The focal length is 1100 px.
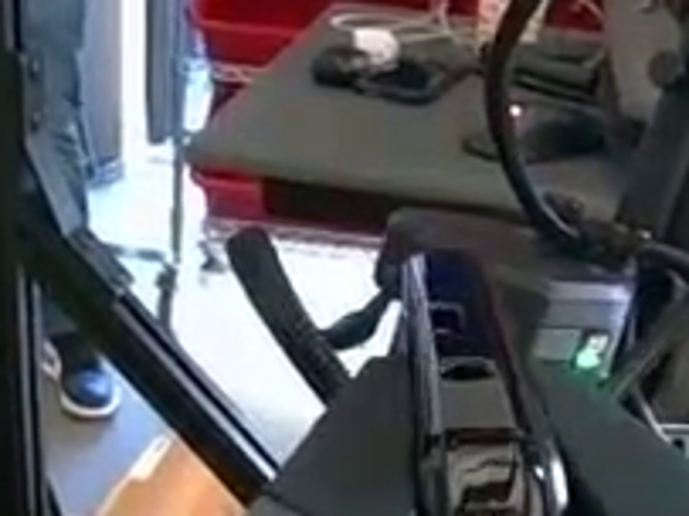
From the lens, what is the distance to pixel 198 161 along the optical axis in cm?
83.9

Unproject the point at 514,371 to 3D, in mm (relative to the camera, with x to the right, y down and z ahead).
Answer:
(15, 10, 96)

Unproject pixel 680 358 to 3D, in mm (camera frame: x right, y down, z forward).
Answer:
(99, 29, 319)

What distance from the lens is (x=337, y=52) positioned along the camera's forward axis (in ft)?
3.435

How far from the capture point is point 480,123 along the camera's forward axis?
0.921 metres

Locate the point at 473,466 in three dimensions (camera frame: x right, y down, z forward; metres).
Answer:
(0.010, 0.016, 0.082)

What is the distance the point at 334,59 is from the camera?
1035mm

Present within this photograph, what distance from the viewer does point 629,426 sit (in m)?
0.089

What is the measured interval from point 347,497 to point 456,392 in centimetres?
1.9

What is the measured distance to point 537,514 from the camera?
80mm

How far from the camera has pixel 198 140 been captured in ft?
2.814

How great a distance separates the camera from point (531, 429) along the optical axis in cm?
8.7

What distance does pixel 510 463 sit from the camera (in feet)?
0.271
